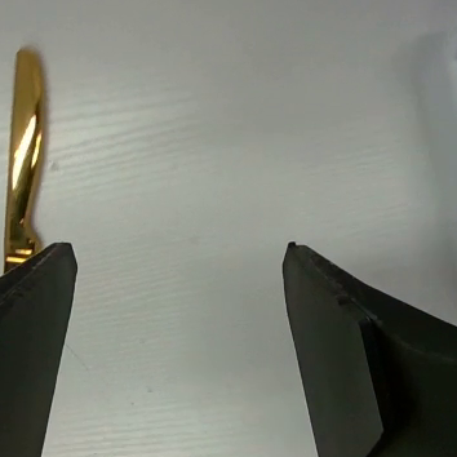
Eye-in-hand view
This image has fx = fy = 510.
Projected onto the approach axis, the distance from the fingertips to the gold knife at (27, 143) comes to 0.11 metres.
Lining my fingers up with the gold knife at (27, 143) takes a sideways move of 0.08 metres to the left.
